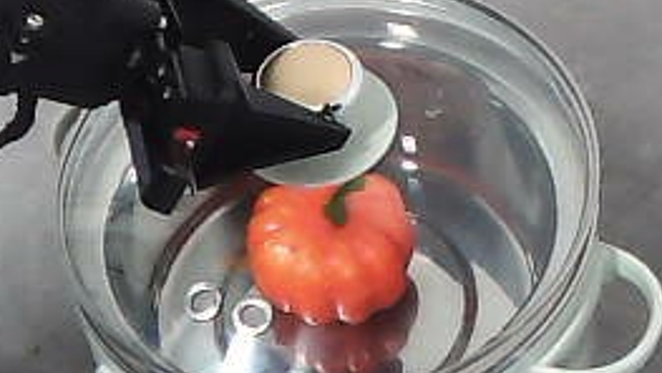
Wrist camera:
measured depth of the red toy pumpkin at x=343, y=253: 517 millimeters
